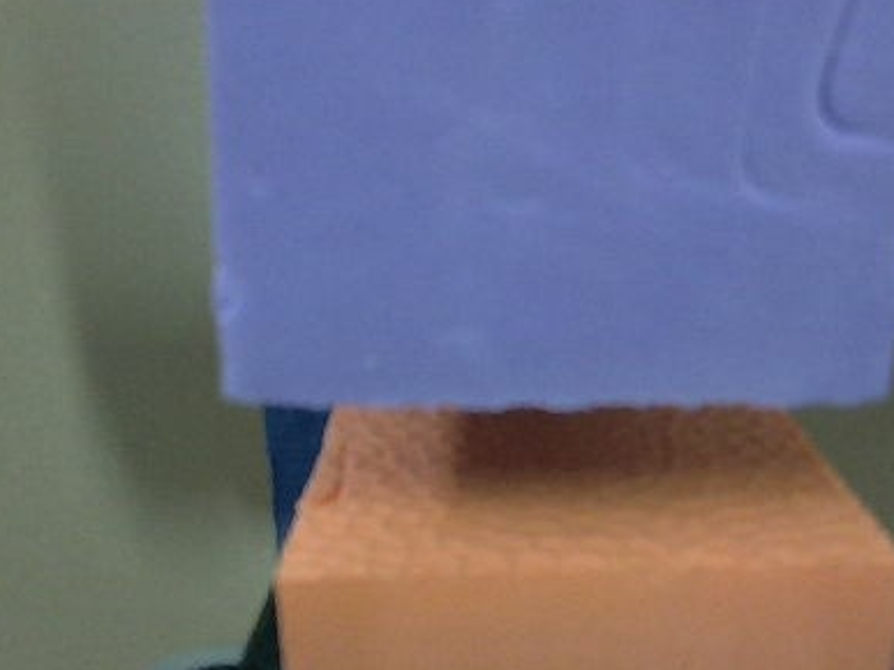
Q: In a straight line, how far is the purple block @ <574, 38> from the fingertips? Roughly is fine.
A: around 10 centimeters
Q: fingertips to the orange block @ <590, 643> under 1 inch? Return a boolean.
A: false
